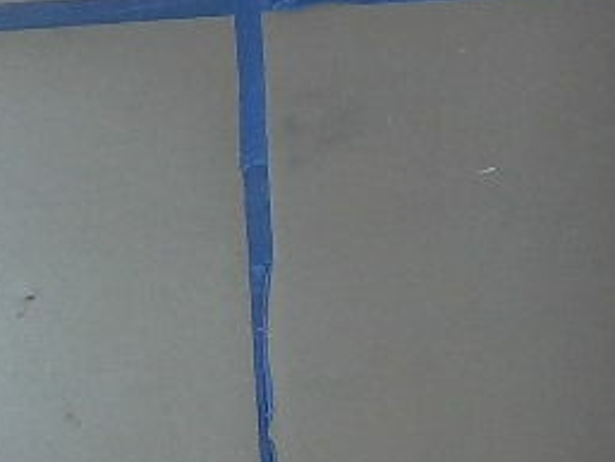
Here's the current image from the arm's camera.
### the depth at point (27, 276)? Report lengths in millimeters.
437 millimeters

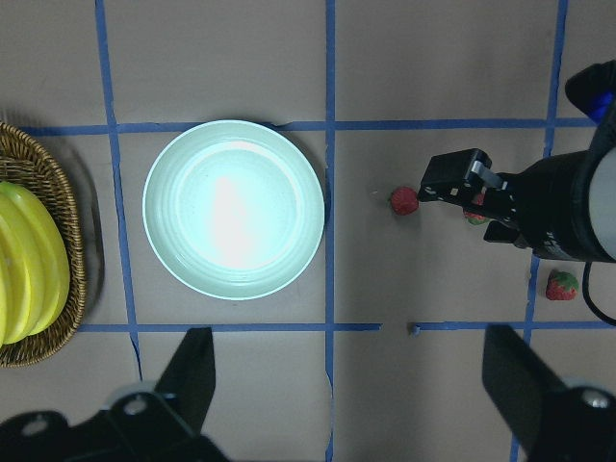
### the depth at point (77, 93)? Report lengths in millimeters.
479 millimeters

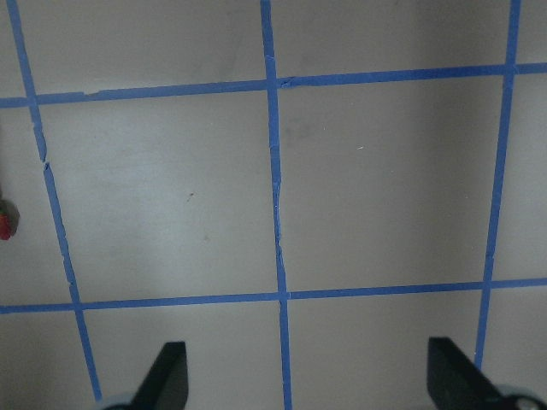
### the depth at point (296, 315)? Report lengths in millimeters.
476 millimeters

